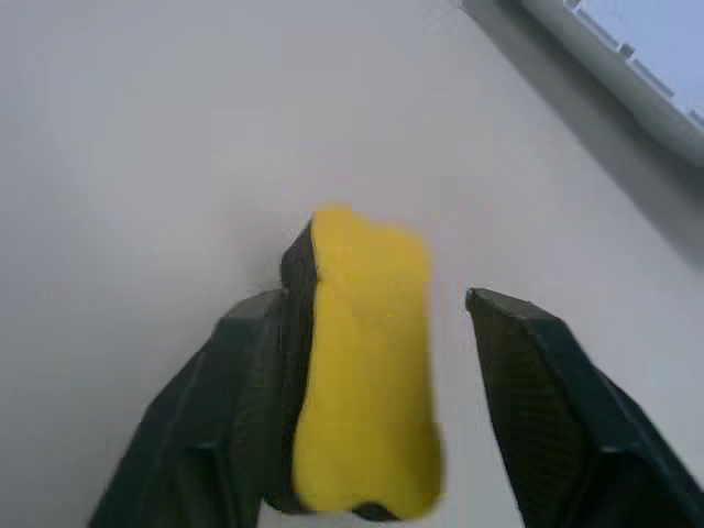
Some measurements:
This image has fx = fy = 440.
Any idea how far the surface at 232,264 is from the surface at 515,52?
I'd say 212 mm.
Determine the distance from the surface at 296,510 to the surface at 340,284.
Looks like 46 mm.
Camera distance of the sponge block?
Around 90 mm.
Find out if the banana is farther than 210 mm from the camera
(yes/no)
This image doesn't seem to have a banana in it.
